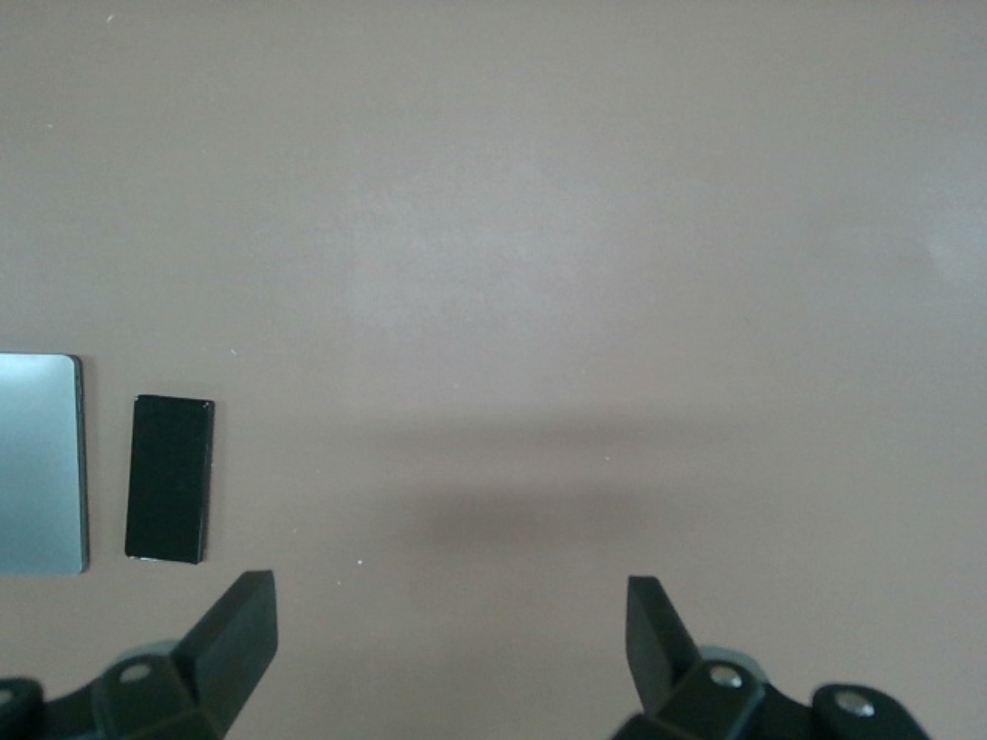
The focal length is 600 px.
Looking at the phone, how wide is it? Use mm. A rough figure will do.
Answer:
76 millimeters
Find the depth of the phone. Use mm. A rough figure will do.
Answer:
561 millimeters
